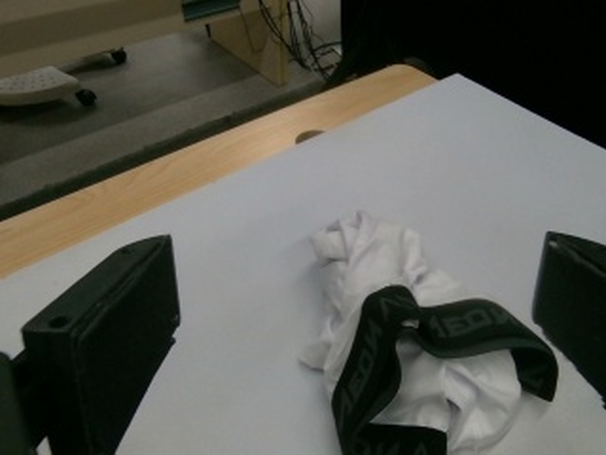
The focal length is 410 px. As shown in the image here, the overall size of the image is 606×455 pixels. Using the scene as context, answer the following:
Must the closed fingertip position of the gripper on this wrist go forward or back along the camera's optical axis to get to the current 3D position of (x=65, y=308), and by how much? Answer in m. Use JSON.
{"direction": "back", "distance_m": 0.048}

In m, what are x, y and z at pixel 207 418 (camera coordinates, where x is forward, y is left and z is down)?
(0.270, 0.063, 0.126)

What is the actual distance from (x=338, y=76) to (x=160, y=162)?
49.41 inches

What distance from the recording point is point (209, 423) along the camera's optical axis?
0.27 meters

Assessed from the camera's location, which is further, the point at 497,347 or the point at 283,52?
the point at 283,52

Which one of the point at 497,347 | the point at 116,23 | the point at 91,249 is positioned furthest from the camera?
the point at 116,23

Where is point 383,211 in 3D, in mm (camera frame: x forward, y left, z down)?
(404, -80, -16)

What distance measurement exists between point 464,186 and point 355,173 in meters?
0.12

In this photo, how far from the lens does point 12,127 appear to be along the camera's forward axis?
1.52m

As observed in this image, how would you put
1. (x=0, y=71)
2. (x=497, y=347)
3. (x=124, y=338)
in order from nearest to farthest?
1. (x=124, y=338)
2. (x=497, y=347)
3. (x=0, y=71)

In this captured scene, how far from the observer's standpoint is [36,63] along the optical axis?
4.010 feet

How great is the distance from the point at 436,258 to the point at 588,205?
188 millimetres

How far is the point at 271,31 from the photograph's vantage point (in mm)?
1604

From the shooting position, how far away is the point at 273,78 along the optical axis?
1.77 m

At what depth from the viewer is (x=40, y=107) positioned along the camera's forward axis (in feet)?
5.32

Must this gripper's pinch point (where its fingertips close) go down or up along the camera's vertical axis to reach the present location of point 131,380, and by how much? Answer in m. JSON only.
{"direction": "down", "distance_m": 0.021}

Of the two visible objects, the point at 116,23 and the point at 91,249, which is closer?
the point at 91,249

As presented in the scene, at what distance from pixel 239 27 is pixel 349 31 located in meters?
0.56

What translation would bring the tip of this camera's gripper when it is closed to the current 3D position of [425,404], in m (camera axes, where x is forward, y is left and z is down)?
(0.138, -0.063, 0.102)

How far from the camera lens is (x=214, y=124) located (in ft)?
5.16

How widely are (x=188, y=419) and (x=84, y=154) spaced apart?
1.40 meters

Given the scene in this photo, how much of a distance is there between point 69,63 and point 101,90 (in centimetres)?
31.1

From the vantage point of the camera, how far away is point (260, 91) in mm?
1732

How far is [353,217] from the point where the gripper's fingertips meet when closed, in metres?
0.22

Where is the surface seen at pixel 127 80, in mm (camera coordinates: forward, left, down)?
(1775, 757, -636)

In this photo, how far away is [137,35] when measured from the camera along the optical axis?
1.35 metres
